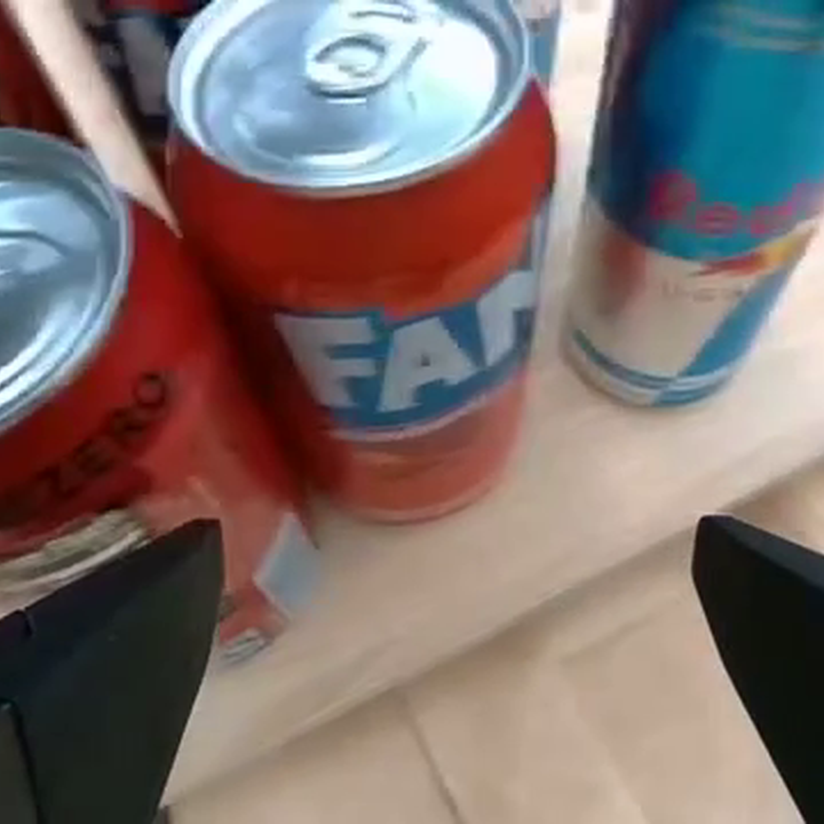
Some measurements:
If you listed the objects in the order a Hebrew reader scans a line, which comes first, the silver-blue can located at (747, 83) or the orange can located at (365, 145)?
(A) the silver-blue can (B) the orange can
A
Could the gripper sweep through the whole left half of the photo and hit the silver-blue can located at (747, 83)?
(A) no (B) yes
A
